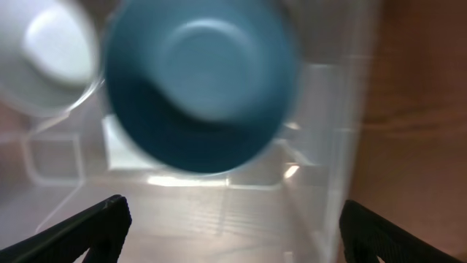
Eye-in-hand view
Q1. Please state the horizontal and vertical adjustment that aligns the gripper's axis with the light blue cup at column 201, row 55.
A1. Left: 34 mm, then up: 38 mm.

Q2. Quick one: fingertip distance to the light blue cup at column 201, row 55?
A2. 204 mm.

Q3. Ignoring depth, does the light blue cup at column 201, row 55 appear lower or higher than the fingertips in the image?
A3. Higher.

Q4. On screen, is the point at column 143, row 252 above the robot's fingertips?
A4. No.

